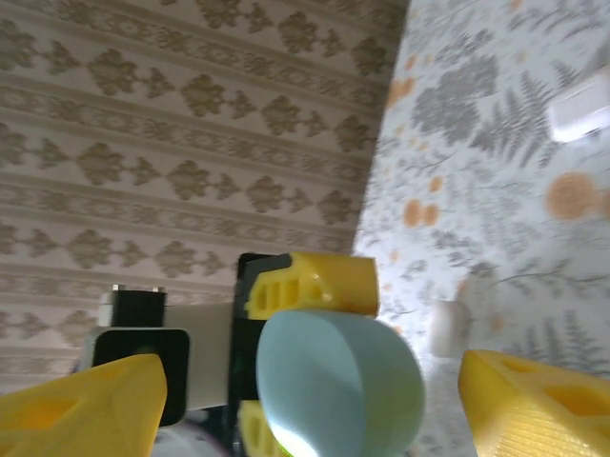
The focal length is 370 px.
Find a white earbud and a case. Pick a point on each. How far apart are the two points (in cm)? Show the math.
White earbud: pixel (446, 328), depth: about 39.0 cm
Case: pixel (338, 381), depth: about 9.0 cm
Gap in the image plane: about 15.5 cm
Depth gap = 39.0 - 9.0 = 30.0 cm
Distance = sqrt(gap in the image plane^2 + depth gap^2) = sqrt(15.5^2 + 30.0^2) = 33.8 cm
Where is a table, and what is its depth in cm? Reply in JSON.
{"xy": [496, 190], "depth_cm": 37.6}
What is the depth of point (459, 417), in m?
0.375
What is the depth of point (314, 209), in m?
0.709
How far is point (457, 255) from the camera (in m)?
0.415
